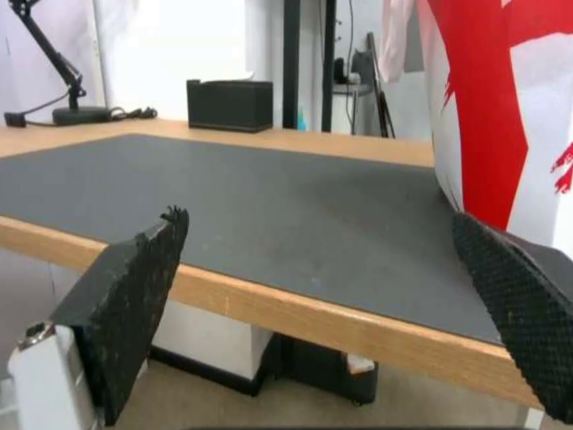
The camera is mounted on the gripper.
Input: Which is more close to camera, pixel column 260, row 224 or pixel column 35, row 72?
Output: Pixel column 260, row 224
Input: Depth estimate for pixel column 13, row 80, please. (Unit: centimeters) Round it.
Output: 118 cm
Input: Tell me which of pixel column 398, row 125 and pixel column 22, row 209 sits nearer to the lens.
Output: Pixel column 22, row 209
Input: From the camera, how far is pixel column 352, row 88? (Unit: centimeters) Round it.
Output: 191 cm
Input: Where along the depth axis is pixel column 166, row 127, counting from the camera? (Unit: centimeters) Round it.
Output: 89 cm
